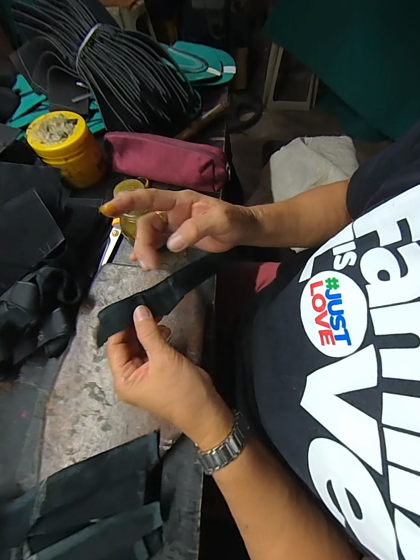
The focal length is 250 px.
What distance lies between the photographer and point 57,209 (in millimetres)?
345

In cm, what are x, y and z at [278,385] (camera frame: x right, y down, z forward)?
(6.7, 10.1, 25.9)

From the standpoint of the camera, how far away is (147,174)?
0.43 metres

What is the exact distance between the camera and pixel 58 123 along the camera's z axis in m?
0.39

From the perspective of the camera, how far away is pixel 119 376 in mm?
243

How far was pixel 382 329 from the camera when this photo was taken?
179mm

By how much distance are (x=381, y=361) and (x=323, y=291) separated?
0.07m

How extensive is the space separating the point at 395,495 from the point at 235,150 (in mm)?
1535

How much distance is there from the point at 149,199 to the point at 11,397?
12.33 inches

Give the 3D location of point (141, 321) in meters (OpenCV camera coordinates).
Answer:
(-0.066, 0.038, 0.251)

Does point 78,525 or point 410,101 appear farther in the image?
point 410,101

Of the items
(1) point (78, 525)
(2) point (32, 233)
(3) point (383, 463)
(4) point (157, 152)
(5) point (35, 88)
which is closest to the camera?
(3) point (383, 463)

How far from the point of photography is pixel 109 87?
42.3cm

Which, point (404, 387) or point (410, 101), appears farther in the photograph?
point (410, 101)

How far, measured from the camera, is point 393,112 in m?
1.31

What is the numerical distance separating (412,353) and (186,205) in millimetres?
209

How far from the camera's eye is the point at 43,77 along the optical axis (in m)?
0.47

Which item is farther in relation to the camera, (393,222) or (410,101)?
(410,101)

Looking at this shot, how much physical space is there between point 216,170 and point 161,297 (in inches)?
9.89

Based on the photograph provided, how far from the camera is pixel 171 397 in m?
0.23

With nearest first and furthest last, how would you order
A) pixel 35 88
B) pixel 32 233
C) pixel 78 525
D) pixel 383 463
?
pixel 383 463
pixel 78 525
pixel 32 233
pixel 35 88

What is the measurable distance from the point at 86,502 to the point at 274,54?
1.82 m

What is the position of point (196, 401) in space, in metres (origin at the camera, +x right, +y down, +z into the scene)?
(-0.011, 0.102, 0.231)
